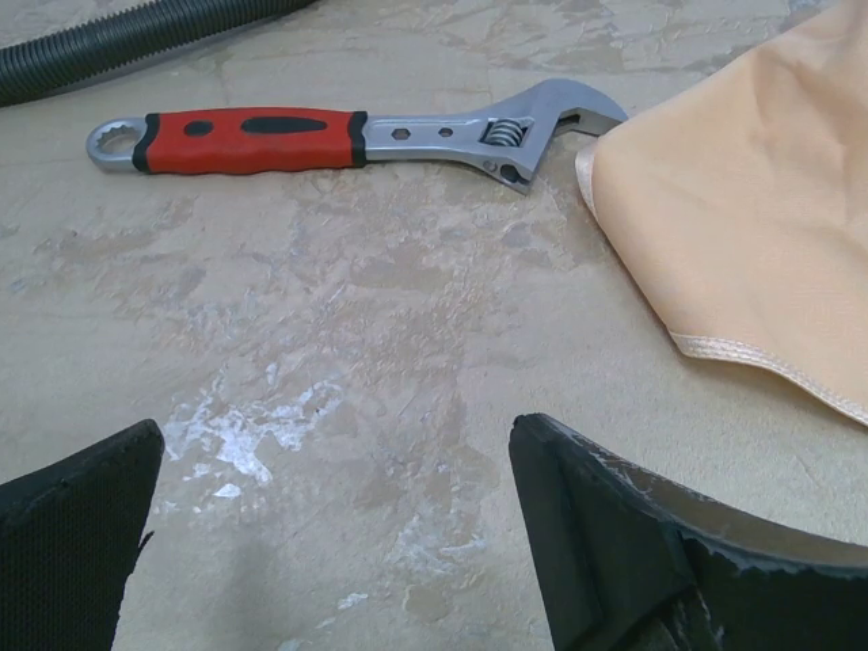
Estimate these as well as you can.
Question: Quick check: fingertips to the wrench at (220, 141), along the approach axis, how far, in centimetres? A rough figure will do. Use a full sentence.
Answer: Looking down the gripper's axis, the fingertips are behind the wrench at (220, 141) by 16 cm.

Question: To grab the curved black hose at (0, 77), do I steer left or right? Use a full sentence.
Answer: In the photo, the curved black hose at (0, 77) is found to the left of the gripper.

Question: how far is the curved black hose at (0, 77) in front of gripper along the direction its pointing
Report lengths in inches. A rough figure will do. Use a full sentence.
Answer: The forward offset of the curved black hose at (0, 77) from the gripper's fingertips along the gripper's axis is 9 in.

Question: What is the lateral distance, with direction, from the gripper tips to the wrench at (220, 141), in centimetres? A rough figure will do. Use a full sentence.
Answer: Measured sideways from the fingers, the position of the wrench at (220, 141) is 6 cm to the left.

